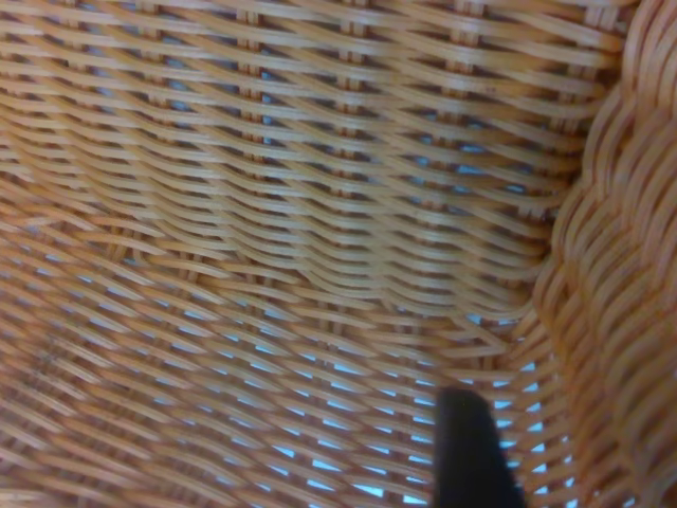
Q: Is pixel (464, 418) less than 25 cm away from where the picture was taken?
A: yes
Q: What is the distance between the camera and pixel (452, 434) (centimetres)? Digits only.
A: 10.3
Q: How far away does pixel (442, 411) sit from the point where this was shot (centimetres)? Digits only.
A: 11.5
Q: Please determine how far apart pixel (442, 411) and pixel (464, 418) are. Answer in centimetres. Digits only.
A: 0.6
